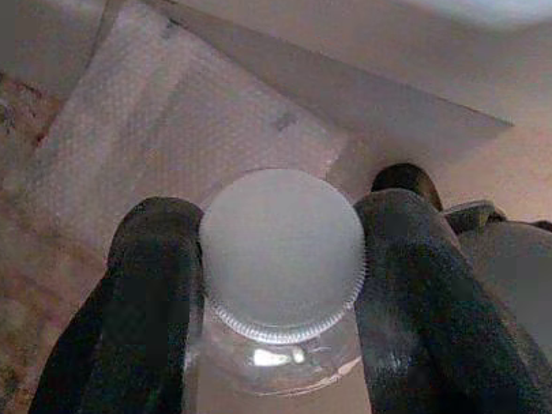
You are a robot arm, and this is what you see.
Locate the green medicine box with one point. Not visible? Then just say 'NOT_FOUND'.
NOT_FOUND

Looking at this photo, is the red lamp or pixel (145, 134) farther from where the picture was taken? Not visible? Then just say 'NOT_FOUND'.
NOT_FOUND

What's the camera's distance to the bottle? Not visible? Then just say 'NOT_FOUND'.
~8.7 cm

